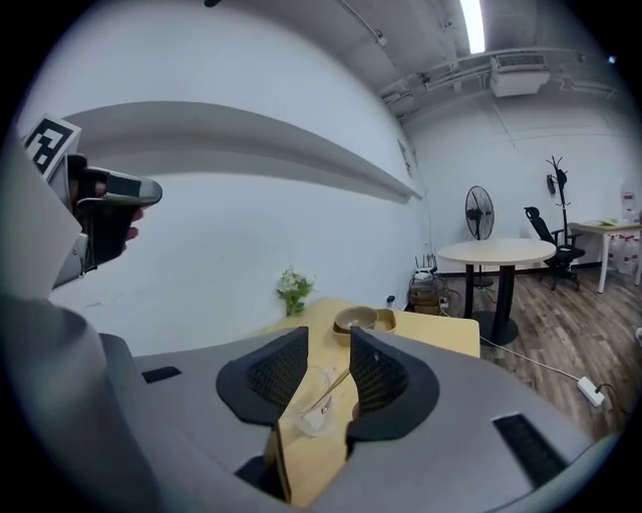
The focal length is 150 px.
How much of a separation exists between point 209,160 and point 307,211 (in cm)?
45.7

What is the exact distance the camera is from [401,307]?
5.145 ft

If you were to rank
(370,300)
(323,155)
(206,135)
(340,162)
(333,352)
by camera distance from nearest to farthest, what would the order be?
(333,352) → (206,135) → (323,155) → (340,162) → (370,300)

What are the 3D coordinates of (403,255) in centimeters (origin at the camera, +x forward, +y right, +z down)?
(165.9, 94.3, 2.6)

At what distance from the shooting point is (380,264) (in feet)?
3.97

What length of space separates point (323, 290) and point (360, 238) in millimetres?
465

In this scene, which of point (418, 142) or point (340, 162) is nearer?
point (340, 162)

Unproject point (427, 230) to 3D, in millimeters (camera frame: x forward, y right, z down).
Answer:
(2327, 1821, -400)

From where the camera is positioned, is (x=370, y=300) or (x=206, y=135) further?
(x=370, y=300)

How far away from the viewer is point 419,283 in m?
1.70

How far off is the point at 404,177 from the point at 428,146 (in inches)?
59.59

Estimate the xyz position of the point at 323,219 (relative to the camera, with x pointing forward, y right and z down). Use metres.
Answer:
(0.777, 0.000, -0.177)

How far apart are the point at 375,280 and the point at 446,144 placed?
2794mm

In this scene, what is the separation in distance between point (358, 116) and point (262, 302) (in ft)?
4.45

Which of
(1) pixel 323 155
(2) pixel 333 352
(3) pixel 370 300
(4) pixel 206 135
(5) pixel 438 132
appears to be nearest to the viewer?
(2) pixel 333 352

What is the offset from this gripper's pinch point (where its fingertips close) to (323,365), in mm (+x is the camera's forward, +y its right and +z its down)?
(194, 7, 202)

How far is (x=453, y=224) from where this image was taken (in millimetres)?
2051

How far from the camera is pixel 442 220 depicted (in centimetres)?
216.2

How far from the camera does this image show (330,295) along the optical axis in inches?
30.52

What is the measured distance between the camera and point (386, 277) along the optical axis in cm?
128.6

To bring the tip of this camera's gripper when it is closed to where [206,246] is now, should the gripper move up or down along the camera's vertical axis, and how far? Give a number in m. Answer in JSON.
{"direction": "up", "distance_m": 0.074}

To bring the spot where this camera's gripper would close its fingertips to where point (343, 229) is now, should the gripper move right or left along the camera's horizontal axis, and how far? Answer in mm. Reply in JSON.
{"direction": "right", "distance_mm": 126}

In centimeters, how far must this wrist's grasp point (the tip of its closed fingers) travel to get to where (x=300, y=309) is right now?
53.4

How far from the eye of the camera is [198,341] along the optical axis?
1.159 ft

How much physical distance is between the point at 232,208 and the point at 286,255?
0.27 metres

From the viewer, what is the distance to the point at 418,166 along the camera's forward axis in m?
2.27
